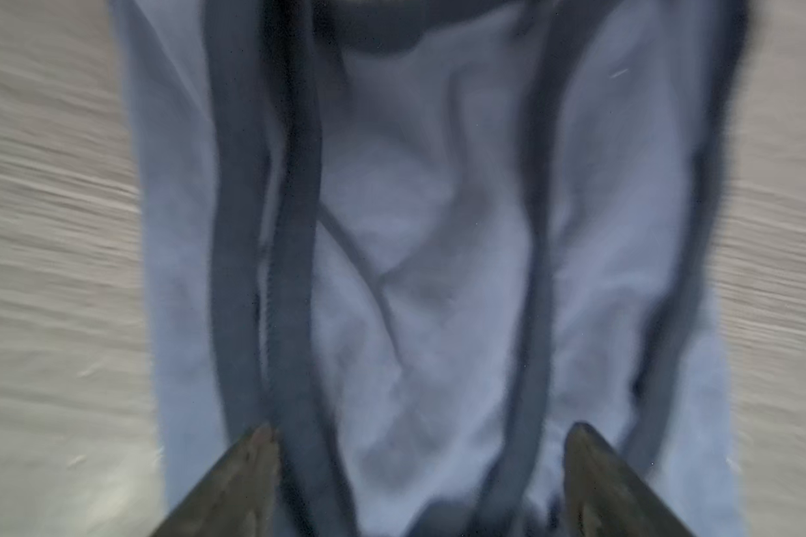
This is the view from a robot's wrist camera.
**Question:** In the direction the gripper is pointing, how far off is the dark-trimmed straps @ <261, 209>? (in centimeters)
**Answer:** 7.0 cm in the pointing direction.

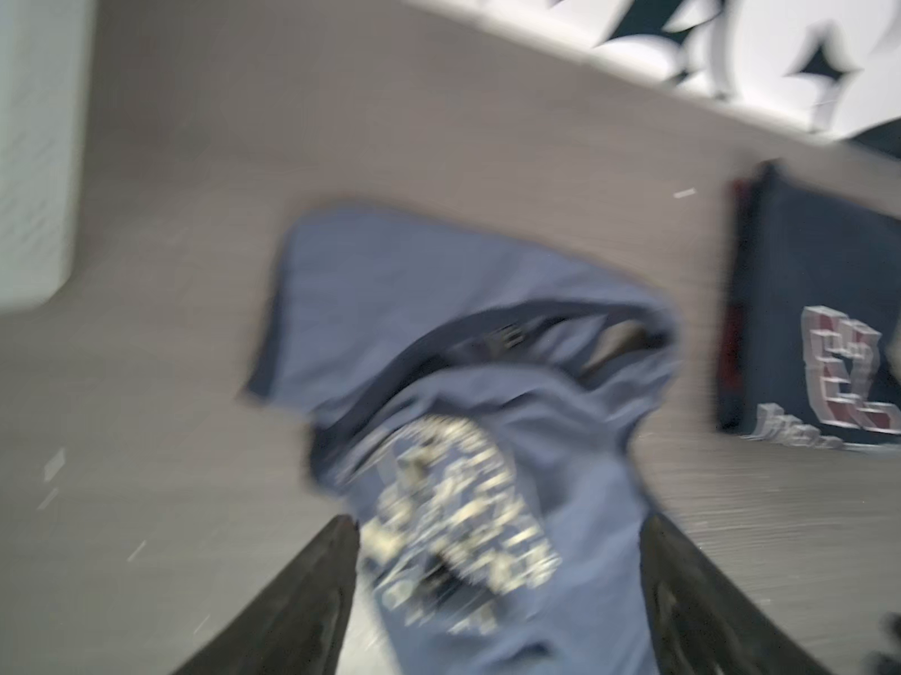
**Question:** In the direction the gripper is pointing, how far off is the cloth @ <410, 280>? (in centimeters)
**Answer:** 22.1 cm in the pointing direction.

